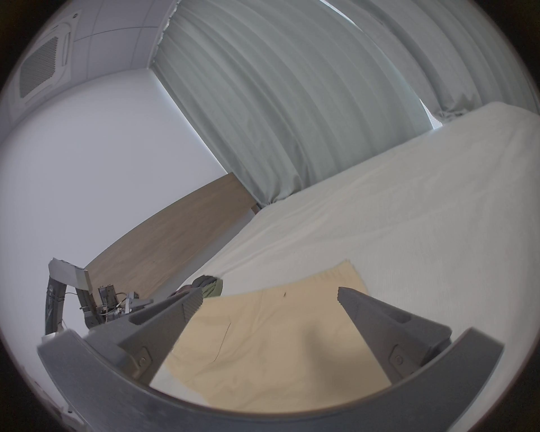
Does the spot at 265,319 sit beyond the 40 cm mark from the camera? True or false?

false

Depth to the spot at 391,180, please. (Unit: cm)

approx. 36.2 cm

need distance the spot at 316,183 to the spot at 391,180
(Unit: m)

approx. 0.666 m

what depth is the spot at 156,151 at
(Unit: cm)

approx. 98.8 cm

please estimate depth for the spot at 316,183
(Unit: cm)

approx. 101.4 cm

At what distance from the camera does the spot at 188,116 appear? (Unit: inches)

approx. 46.2 in

